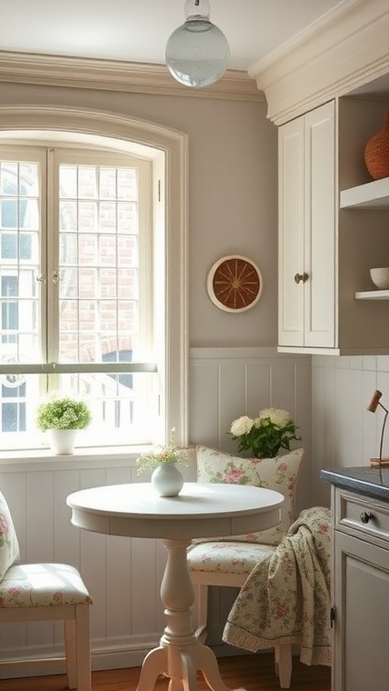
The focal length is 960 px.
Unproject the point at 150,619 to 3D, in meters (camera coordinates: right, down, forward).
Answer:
(-0.21, 1.28, 4.44)

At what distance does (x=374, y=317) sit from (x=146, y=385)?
1.25 m

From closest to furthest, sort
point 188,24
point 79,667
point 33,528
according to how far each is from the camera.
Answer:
point 188,24
point 79,667
point 33,528

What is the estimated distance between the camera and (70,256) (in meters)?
4.54

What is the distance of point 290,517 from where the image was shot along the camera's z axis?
4.39 meters

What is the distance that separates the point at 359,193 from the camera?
3.76m

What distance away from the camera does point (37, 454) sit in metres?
4.37

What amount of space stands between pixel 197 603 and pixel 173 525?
1219 mm

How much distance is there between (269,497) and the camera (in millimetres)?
3723

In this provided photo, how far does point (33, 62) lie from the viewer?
4.20 meters

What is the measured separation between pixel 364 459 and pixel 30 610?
162 centimetres

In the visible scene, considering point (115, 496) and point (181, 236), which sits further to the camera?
point (181, 236)

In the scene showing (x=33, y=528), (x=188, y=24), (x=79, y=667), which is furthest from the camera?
(x=33, y=528)

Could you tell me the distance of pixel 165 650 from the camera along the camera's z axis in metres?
3.80

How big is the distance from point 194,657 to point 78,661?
0.46m

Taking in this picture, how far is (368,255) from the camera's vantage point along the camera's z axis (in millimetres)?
3949

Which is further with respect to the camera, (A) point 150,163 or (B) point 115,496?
(A) point 150,163

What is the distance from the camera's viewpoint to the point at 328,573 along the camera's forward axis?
388 cm

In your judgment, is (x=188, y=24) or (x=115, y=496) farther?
(x=115, y=496)

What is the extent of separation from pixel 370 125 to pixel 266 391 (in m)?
1.38

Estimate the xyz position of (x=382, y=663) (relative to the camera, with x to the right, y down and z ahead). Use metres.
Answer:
(0.58, 0.98, 2.96)

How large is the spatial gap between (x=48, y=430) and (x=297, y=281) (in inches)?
51.2

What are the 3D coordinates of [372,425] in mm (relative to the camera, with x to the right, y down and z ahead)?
(779, 353, 4225)
